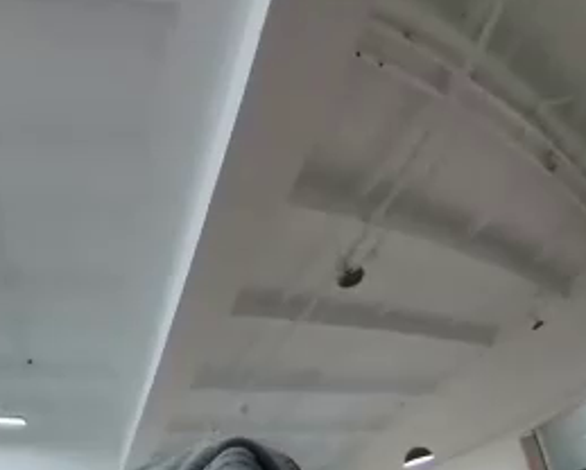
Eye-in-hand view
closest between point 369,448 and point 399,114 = point 399,114
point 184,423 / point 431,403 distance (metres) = 4.42
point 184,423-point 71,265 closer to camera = point 71,265
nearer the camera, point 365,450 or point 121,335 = point 121,335
